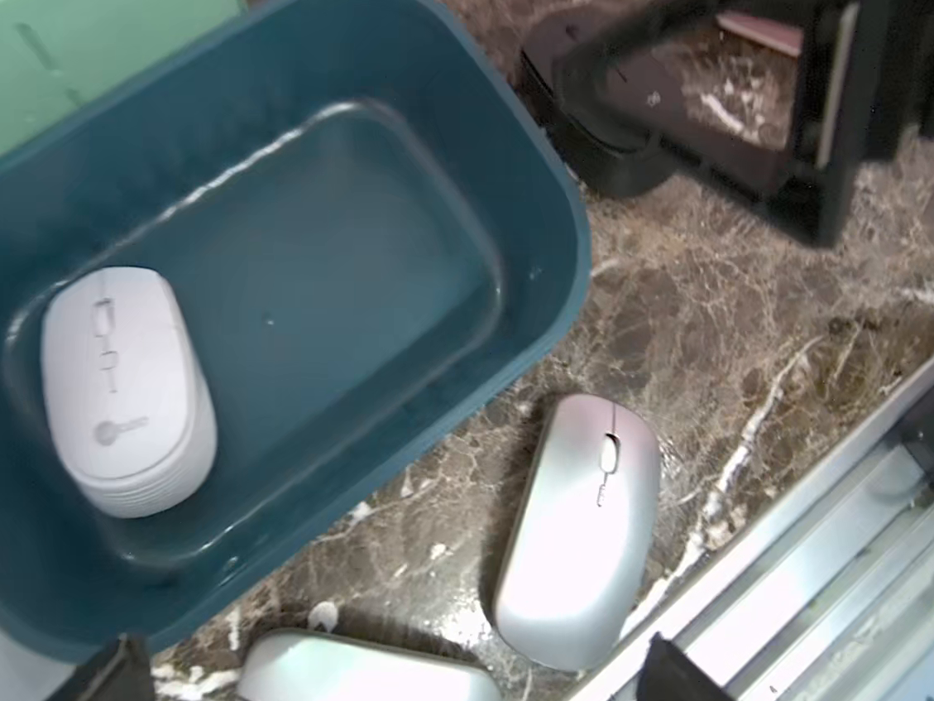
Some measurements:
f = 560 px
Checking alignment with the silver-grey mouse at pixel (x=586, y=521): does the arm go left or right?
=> right
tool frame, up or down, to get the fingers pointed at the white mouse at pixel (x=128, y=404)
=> down
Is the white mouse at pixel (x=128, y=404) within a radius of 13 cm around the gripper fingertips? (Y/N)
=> N
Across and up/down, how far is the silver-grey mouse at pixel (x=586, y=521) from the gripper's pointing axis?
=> right: 8.5 cm; down: 8.1 cm
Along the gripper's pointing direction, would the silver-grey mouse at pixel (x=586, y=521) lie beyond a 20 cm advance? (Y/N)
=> N
